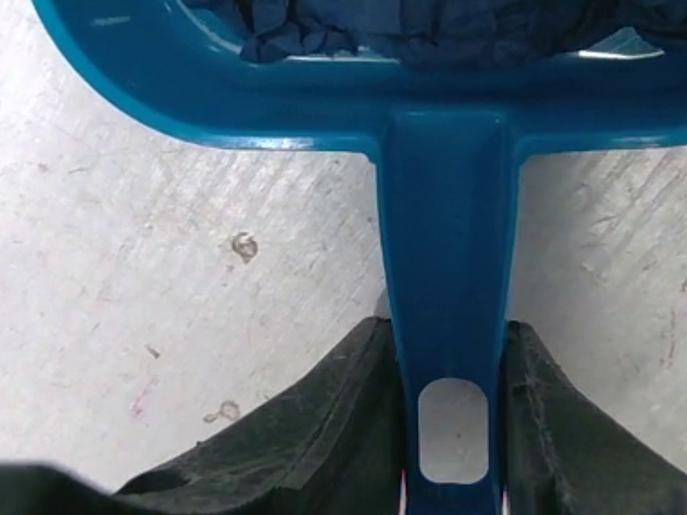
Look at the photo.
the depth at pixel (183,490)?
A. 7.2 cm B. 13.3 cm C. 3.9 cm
A
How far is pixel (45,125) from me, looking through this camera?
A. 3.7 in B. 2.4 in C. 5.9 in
C
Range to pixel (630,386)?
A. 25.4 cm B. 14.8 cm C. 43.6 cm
B
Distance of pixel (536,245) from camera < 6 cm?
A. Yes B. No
B
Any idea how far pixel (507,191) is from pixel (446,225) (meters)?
0.011 m
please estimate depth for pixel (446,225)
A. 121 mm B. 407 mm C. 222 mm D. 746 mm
A
